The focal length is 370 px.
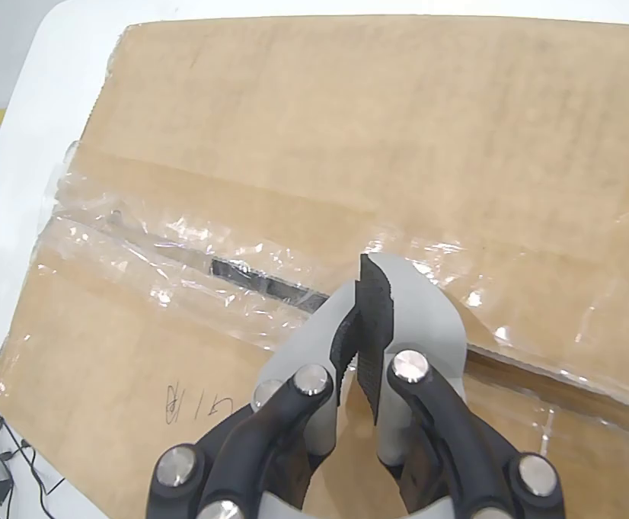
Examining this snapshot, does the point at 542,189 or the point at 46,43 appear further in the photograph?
the point at 46,43

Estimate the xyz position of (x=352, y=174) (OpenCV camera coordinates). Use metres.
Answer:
(0.014, -0.032, 0.138)

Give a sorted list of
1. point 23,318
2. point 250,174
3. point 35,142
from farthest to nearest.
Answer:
1. point 35,142
2. point 23,318
3. point 250,174

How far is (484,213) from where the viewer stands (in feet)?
0.367

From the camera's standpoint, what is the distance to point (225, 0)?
1.545ft

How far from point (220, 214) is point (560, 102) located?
13.6cm

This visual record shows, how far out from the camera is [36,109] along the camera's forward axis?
2.084 ft

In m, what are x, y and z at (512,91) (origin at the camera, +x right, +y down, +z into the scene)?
(0.067, -0.058, 0.117)

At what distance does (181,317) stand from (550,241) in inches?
5.94

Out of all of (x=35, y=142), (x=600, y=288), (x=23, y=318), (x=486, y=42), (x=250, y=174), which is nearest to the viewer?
(x=600, y=288)

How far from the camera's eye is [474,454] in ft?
0.203

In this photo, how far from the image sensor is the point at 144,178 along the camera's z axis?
191 mm

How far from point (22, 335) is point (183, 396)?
12.9 centimetres

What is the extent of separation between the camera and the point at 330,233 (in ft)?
0.451

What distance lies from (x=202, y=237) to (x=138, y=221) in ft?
0.137

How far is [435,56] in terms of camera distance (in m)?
0.135

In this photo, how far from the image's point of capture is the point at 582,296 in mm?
94

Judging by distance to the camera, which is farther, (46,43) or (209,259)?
(46,43)

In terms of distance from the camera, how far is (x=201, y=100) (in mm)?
186

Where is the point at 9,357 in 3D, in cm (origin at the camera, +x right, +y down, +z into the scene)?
(-18.2, 5.8, 23.0)

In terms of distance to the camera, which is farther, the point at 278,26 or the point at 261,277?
the point at 278,26

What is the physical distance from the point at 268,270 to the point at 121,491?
0.122 m

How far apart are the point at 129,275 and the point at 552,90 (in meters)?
0.195
